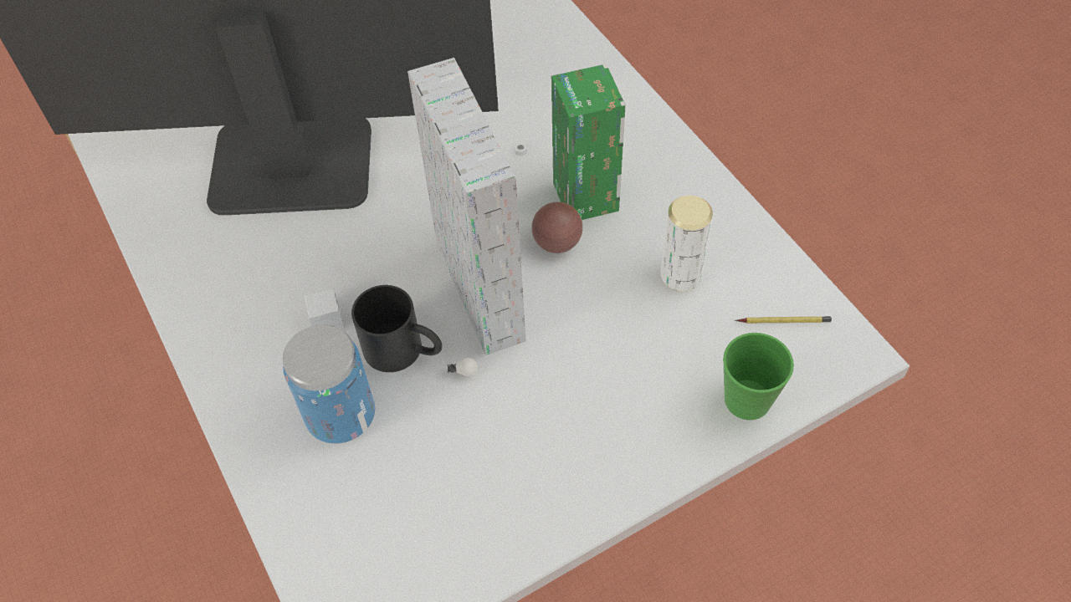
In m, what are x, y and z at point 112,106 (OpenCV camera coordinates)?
(-0.549, -0.253, 1.383)

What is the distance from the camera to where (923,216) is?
2352 mm

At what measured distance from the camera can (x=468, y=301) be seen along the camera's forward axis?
4.273 ft

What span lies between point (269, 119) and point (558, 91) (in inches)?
15.12

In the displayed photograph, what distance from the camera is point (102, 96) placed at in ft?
4.49

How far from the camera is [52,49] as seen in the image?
51.20 inches

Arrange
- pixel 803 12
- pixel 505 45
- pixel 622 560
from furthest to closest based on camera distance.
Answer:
1. pixel 803 12
2. pixel 622 560
3. pixel 505 45

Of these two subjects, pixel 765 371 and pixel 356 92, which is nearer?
pixel 765 371

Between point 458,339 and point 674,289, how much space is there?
28.2 centimetres

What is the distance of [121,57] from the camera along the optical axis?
1315 millimetres

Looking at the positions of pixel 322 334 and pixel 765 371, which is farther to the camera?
pixel 765 371

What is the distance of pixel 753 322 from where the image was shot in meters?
1.32

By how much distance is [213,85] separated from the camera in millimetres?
1361

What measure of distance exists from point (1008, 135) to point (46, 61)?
2070mm

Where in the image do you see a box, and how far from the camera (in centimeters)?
[587,140], 130.3 centimeters

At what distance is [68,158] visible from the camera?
2.52 m

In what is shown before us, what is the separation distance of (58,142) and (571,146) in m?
1.73

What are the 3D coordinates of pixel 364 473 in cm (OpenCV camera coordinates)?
(-19.7, 19.9, 122.6)
